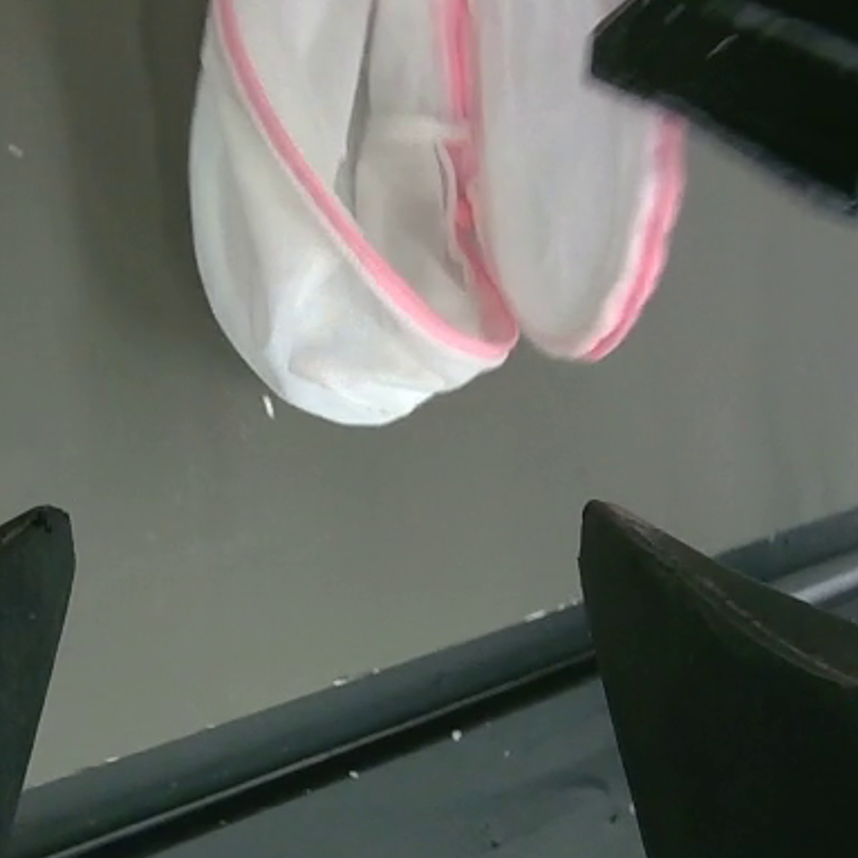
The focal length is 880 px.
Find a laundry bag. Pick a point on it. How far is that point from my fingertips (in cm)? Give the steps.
Where the fingertips would meet: at (321, 526), depth ≈ 14.9 cm
Laundry bag: at (422, 189), depth ≈ 28.8 cm
Forward = object depth − fingertip depth = 28.8 − 14.9 = 13.9 cm
Right of the fingertips ≈ 3.4 cm
Down from the fingertips ≈ -9.3 cm
Distance = √(forward² + right² + down²) = √(13.9² + 3.4² + (-9.3)²) = 17.1 cm
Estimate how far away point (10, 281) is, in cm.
27.9
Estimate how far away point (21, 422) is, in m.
0.286
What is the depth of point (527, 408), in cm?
38.9
